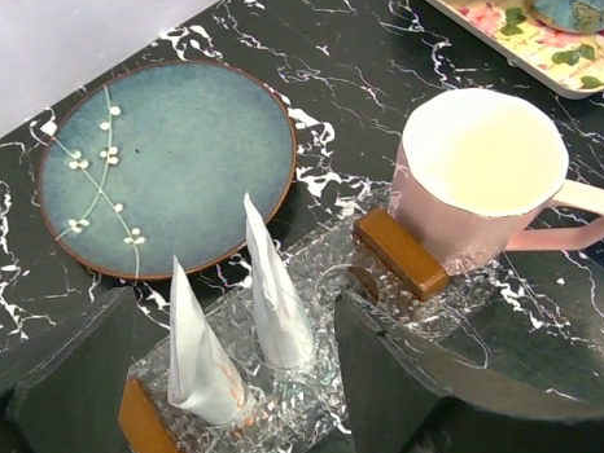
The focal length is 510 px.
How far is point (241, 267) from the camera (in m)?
0.38
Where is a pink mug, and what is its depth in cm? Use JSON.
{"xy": [482, 170], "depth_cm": 26.2}
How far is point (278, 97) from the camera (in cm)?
45.6
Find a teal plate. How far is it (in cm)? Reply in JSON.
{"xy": [166, 163], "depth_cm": 42.8}
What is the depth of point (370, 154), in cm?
41.5
